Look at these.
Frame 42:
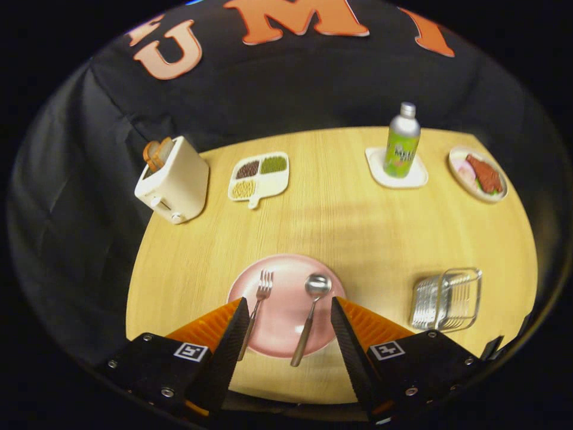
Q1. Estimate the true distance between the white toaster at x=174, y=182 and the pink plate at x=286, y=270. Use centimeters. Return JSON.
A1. {"value_cm": 31.4}

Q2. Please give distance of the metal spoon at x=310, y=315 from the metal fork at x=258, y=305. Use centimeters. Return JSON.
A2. {"value_cm": 9.6}

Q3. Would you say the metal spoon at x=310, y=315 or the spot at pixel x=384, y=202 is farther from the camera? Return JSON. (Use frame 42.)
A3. {"value": "spot at pixel x=384, y=202"}

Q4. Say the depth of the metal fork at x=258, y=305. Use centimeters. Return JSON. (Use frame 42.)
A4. {"value_cm": 30.7}

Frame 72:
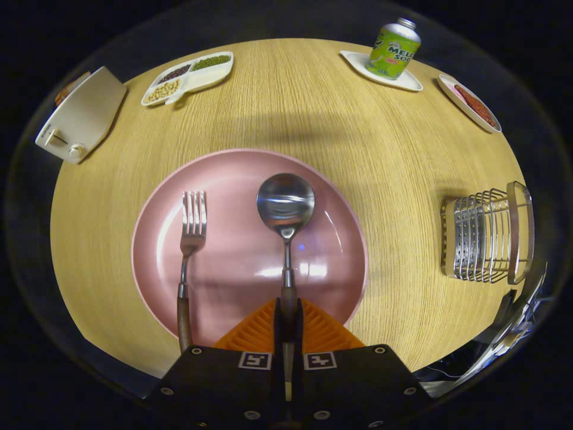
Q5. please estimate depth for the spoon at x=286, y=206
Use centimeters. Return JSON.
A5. {"value_cm": 14.0}

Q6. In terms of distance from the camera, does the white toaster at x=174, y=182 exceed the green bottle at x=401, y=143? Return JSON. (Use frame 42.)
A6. {"value": true}

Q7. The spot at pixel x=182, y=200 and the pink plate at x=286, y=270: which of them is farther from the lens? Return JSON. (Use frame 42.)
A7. {"value": "spot at pixel x=182, y=200"}

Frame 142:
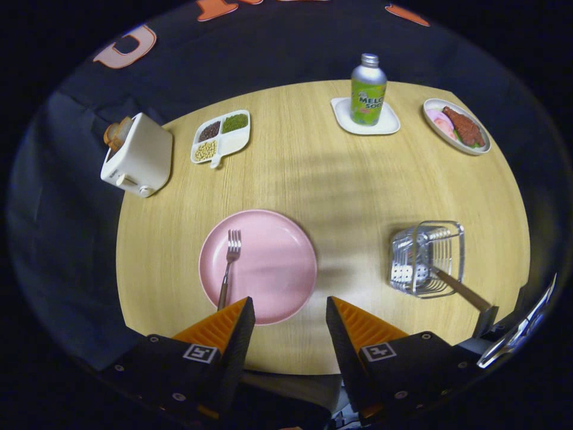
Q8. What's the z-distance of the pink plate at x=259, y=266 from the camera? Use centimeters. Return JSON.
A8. {"value_cm": 31.4}

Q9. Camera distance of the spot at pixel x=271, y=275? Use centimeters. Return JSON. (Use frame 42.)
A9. {"value_cm": 33.5}

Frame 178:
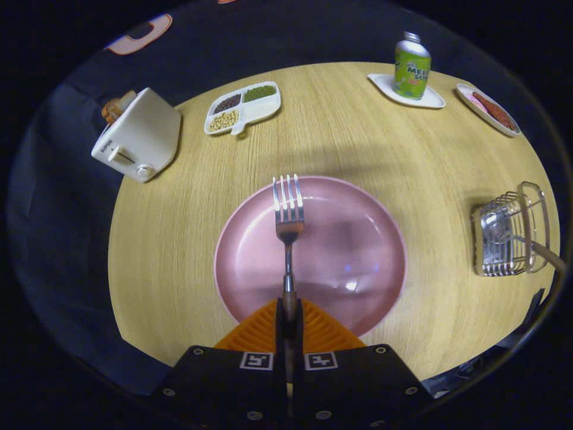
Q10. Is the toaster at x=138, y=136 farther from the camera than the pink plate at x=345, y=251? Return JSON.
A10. {"value": true}

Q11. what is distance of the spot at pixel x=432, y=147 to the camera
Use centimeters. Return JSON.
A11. {"value_cm": 20.9}

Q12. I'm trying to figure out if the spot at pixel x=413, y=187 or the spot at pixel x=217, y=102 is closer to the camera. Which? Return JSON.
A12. {"value": "spot at pixel x=413, y=187"}

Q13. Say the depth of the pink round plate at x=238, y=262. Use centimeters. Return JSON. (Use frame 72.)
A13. {"value_cm": 16.9}

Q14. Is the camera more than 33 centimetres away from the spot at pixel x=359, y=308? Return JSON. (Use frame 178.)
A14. {"value": false}

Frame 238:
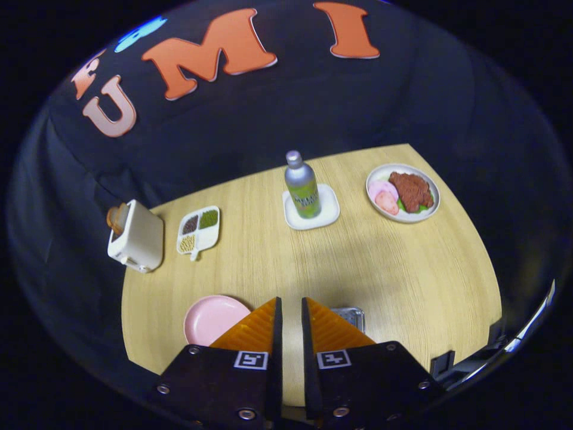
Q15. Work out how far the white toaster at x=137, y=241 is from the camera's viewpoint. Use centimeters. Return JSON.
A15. {"value_cm": 43.4}

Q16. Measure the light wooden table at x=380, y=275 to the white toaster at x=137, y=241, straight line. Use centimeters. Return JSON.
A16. {"value_cm": 62.2}

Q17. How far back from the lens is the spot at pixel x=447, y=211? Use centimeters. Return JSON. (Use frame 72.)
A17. {"value_cm": 15.6}

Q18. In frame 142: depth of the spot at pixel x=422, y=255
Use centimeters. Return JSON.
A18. {"value_cm": 23.2}

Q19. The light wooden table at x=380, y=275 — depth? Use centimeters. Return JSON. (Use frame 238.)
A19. {"value_cm": 34.0}

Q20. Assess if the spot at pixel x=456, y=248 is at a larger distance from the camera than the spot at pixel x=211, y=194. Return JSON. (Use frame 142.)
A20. {"value": false}

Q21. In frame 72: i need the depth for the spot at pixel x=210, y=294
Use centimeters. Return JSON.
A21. {"value_cm": 16.3}

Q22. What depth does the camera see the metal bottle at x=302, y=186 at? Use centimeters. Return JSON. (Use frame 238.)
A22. {"value_cm": 37.5}

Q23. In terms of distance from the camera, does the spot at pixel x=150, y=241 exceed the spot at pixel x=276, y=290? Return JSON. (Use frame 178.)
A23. {"value": true}

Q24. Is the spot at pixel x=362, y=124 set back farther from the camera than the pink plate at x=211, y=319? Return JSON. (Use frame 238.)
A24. {"value": true}

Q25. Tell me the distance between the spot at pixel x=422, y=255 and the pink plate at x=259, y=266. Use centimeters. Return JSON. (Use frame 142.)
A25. {"value_cm": 26.2}

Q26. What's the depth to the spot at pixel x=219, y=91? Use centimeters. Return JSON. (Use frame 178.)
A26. {"value_cm": 42.1}

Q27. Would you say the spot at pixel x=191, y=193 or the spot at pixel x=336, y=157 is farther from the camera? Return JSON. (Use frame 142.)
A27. {"value": "spot at pixel x=191, y=193"}

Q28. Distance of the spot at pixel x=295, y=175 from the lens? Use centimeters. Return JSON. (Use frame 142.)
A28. {"value_cm": 35.3}

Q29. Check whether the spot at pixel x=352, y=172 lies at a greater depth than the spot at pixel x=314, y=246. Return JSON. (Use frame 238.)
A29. {"value": true}

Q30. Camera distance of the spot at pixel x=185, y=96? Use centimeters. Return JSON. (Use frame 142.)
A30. {"value_cm": 54.7}

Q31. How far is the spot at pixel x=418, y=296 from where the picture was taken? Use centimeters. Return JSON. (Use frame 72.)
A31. {"value_cm": 16.1}

